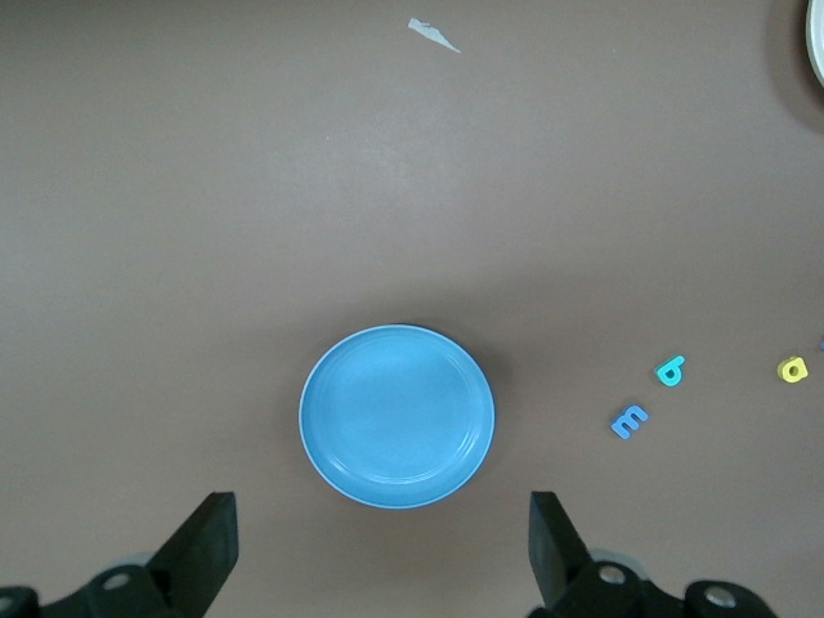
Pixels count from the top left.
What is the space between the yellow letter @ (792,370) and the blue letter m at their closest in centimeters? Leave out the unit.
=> 14.5
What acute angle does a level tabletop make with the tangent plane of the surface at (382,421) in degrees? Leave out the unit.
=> 1
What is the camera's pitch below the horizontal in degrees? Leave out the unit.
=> 80
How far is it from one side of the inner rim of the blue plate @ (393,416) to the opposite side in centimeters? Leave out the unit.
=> 18.7
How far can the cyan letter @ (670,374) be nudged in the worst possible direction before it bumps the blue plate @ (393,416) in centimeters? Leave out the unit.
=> 17.5
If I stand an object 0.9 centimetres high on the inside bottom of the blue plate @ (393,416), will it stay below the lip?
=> Yes
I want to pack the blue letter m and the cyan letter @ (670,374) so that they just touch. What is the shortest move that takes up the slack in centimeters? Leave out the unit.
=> 3.6
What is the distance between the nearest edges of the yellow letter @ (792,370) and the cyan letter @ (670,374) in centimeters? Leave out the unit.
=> 10.6
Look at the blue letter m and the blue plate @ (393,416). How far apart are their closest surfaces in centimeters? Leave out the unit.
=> 13.2
